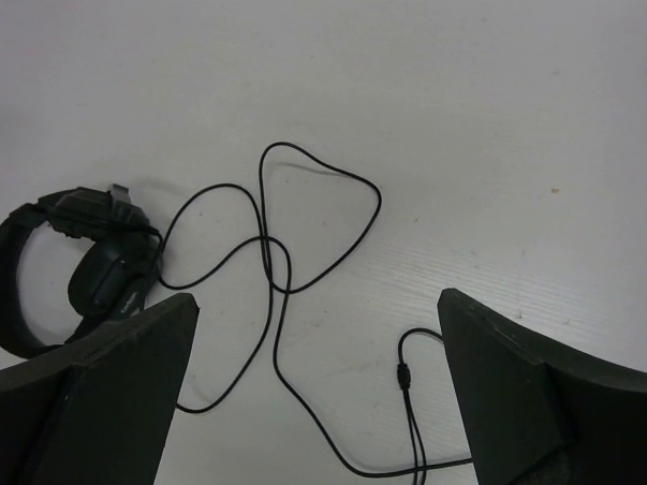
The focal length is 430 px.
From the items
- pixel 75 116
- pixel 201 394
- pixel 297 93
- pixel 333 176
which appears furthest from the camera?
pixel 75 116

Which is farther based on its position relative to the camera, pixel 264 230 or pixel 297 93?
pixel 297 93

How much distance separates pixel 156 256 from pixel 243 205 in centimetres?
9.8

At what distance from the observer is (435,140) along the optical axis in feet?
1.372

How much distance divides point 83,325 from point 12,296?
0.413 feet

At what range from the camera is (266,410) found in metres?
0.375

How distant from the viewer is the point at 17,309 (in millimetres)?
444

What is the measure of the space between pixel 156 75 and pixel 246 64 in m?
0.112

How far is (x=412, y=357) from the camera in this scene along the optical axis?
0.365 m

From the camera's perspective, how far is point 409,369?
1.186ft

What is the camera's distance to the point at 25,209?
0.434 meters

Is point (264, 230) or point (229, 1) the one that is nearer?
point (264, 230)

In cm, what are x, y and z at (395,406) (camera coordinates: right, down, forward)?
(6.1, 13.9, 35.7)

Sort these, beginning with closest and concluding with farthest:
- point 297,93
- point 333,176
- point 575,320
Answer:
point 575,320 → point 333,176 → point 297,93

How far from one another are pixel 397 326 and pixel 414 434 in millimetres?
89

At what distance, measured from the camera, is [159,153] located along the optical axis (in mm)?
471

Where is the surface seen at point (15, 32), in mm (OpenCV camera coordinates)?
(-406, -277, 563)

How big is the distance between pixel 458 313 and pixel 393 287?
260mm

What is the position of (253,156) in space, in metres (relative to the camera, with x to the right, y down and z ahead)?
(-0.073, -0.091, 0.449)

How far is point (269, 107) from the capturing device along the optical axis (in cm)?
46.2

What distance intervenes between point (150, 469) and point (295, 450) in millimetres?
276

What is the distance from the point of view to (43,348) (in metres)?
0.418
